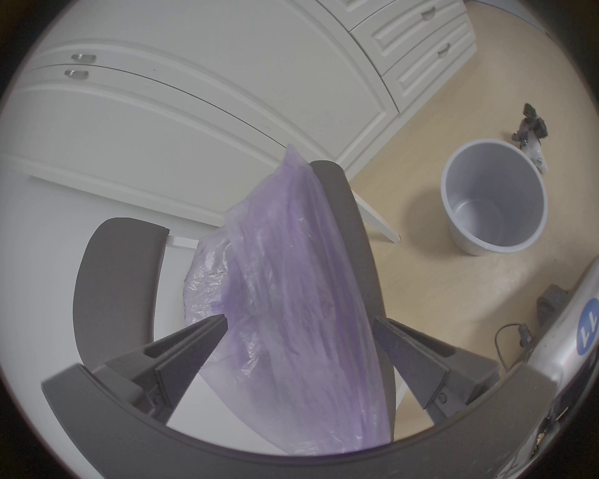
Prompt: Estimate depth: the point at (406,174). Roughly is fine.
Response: 51 cm

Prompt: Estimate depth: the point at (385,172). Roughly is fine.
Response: 58 cm

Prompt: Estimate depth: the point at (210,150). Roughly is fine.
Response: 40 cm

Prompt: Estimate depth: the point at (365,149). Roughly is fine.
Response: 58 cm

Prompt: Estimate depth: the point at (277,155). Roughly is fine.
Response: 49 cm

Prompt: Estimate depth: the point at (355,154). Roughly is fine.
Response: 58 cm

